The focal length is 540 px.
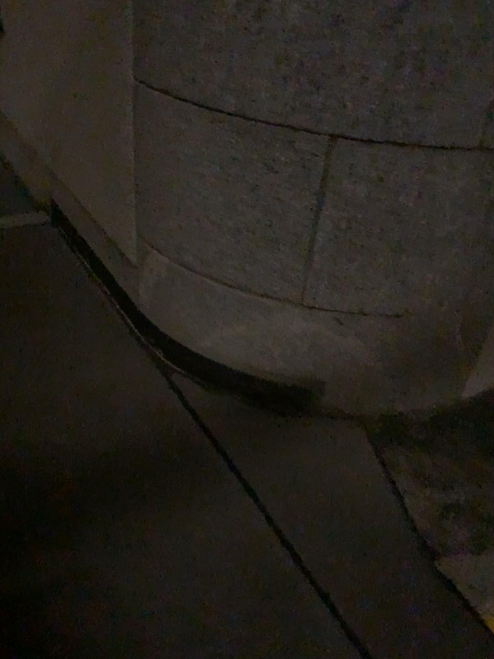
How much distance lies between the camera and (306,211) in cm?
149

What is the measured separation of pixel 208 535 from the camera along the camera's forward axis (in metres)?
1.49

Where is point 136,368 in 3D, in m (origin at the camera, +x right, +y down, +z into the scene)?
(-0.41, 0.17, 2.02)

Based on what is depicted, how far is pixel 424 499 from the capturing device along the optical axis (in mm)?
1664

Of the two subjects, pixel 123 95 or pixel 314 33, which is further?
pixel 123 95

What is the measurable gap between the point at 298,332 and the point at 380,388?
372 millimetres

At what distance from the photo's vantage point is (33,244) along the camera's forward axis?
8.70ft

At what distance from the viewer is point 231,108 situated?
142cm

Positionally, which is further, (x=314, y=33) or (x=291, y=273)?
(x=291, y=273)

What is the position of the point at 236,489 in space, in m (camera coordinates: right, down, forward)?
(-0.03, 0.50, 1.62)

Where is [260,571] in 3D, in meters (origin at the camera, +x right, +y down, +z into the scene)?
(0.04, 0.65, 1.42)

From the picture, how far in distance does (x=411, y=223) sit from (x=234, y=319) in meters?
0.63

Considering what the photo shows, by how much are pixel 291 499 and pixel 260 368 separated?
1.46 feet

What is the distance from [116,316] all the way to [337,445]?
3.46 feet

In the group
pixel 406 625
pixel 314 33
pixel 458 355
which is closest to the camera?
pixel 314 33

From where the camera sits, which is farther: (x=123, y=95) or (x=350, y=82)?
(x=123, y=95)

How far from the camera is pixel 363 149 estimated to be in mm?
1369

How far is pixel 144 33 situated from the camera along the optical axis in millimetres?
1531

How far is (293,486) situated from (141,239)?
3.21 ft

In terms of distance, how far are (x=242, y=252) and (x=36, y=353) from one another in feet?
3.05

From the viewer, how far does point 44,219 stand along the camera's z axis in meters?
2.87

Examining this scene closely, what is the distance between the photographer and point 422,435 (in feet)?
6.18

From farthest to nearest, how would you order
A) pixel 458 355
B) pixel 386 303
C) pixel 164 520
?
pixel 458 355, pixel 386 303, pixel 164 520
